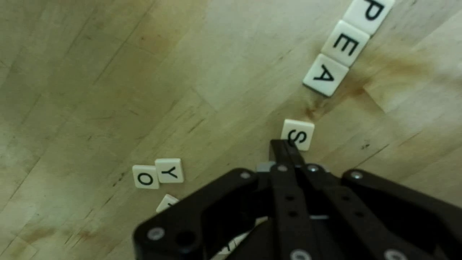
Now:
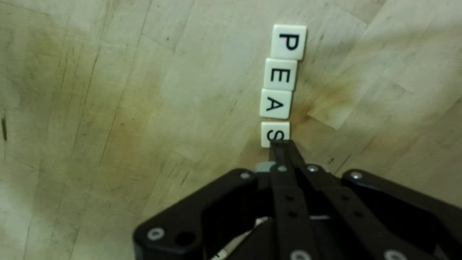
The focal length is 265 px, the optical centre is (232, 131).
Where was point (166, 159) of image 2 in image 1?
[182, 98]
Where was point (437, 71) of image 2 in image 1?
out of view
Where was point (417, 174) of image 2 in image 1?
[444, 183]
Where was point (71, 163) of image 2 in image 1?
[58, 71]
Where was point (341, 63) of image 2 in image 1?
[422, 38]
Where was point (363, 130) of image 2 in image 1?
[412, 121]
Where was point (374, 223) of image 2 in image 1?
on the gripper
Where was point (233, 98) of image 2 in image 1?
[289, 44]
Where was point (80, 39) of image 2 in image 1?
out of view
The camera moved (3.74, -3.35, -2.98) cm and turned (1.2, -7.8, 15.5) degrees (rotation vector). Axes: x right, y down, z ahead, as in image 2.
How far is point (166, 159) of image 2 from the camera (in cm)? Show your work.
Same point in image 1: (182, 98)
Lens distortion: small
Without the rotation = (182, 98) rotated by (-1.2, 7.8, -15.5) degrees = (212, 114)
Shift in x = 212 − 166 = 46 px
Pixels from centre = 212 − 232 = -20 px
Depth = (focal length × move right − pixels from centre × move ahead) ÷ shift = (265 × 3.74 − (-20) × (-2.98)) ÷ 46 = (991.1 − 59.6) ÷ 46 = 931.5 ÷ 46 = 20.2 cm
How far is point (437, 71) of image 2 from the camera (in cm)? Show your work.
Same point in image 1: out of view, so can't triangulate
Depth ≈ 15.1 cm
